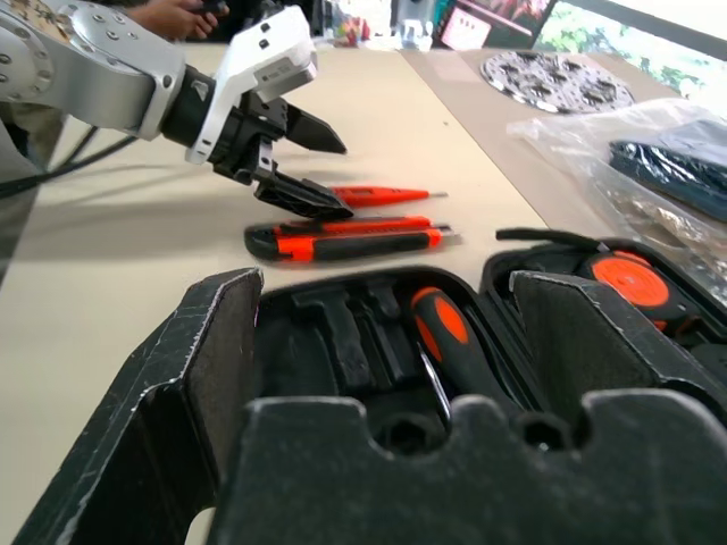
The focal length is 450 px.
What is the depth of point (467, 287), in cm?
27.3
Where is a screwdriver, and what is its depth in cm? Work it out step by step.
Position in the image: (448, 335)
Edges: (440, 365), (480, 342)
Apparent size = √((480 − 440)² + (365 − 342)²) = 46 px
Physical size ≈ 2.4 cm
Distance = focal length × physical size / apparent size = 450 × 2.4 / 46 = 23.5 cm
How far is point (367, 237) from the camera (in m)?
0.318
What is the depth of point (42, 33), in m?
0.223
